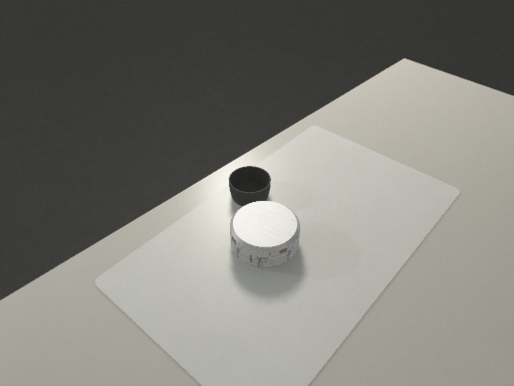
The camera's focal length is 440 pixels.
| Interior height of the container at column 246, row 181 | 1.0 inches |
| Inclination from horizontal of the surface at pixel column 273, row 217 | 0° |
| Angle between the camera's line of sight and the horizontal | 42° |
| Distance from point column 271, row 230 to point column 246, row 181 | 5.3 inches |
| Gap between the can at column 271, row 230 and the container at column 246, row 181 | 0.8 inches |
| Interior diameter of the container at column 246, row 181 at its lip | 2.1 inches |
